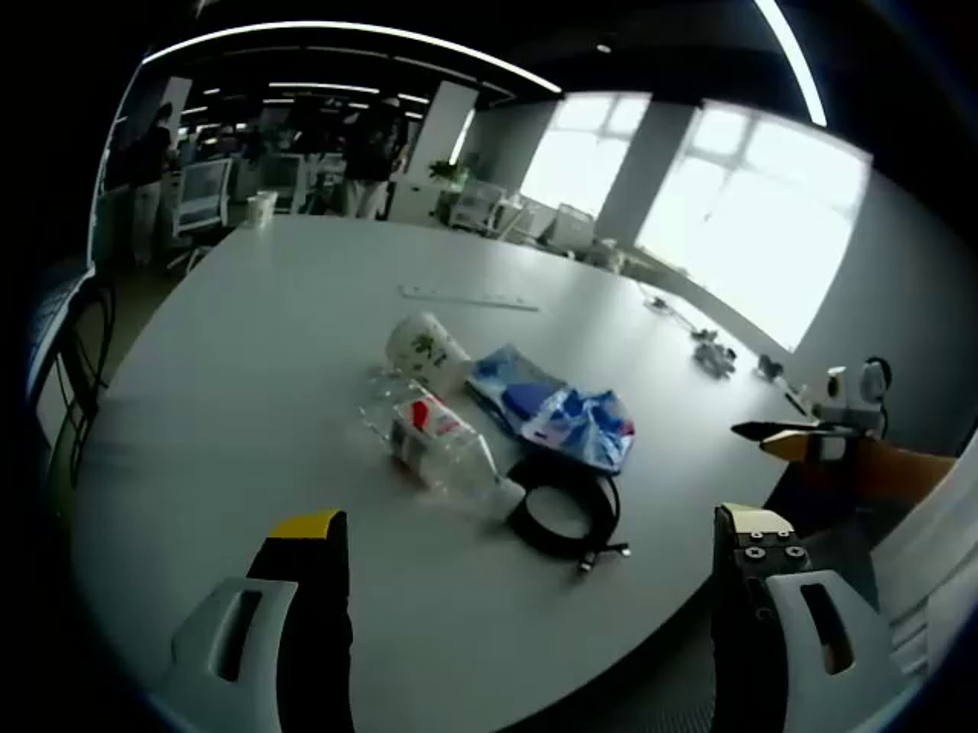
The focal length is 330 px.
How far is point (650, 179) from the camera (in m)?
2.503
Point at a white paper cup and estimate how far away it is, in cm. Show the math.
Location: (422, 350)
Edge pixels: (410, 374), (450, 334)
Apparent span = sqrt((450 - 410)**2 + (374 - 334)**2) = 57 px
Actual span ~ 6.1 cm
Depth = focal length * actual span / apparent span = 330 * 6.1 / 57 = 35.3 cm
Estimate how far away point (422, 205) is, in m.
2.816
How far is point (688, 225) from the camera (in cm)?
228.0
